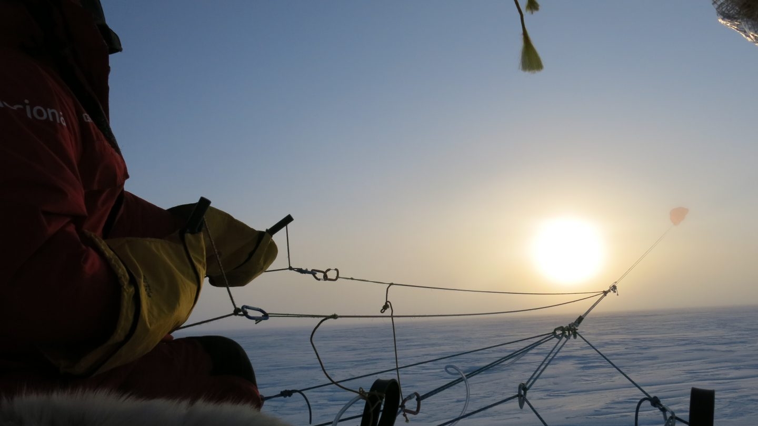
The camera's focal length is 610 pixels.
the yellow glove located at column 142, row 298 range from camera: 84.3 cm
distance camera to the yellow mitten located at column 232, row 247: 131.6 cm
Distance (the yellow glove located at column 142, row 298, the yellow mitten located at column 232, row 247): 47.5 cm
